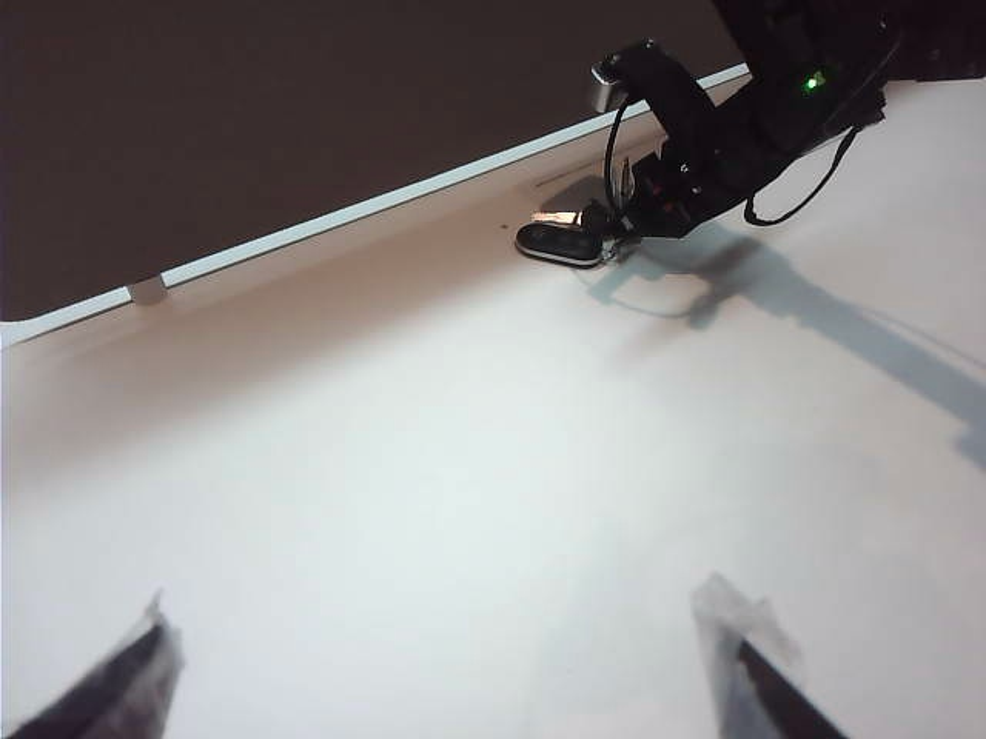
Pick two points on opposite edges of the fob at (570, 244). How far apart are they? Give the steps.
True size ≈ 6.9 cm
Endpoints: (516, 236), (601, 250)
Apparent size = sqrt((601 - 516)^2 + (250 - 236)^2) = 86 px
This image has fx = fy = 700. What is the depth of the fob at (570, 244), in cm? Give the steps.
Depth = focal length * true size / apparent size = 700 * 6.9 / 86 = 56.2 cm
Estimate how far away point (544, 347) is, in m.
0.478
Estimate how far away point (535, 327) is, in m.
0.492
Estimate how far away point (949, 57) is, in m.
0.319
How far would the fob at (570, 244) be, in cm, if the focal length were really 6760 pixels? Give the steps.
Depth = focal length * true size / apparent size = 6760 * 6.9 / 86 = 542.4 cm
